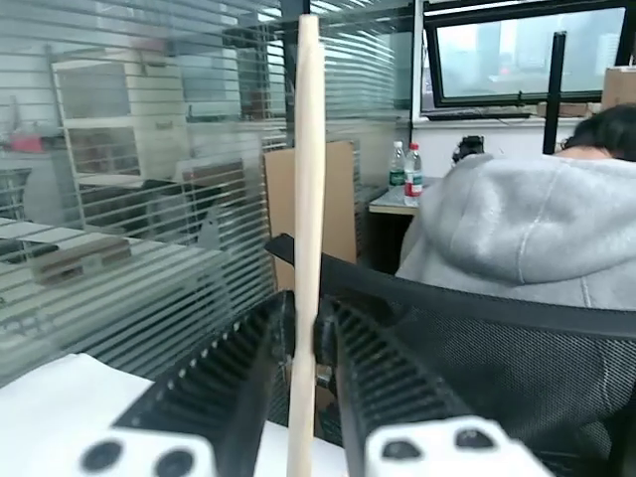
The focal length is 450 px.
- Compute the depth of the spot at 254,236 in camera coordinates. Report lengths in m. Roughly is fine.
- ~1.01m.
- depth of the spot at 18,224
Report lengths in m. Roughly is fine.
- ~0.61m.
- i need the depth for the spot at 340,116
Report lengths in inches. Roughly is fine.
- ~49in.
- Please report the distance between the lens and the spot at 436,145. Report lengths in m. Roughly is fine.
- ~1.66m.
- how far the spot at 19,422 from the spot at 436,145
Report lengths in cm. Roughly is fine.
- ~148cm.
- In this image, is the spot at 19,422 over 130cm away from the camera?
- No.
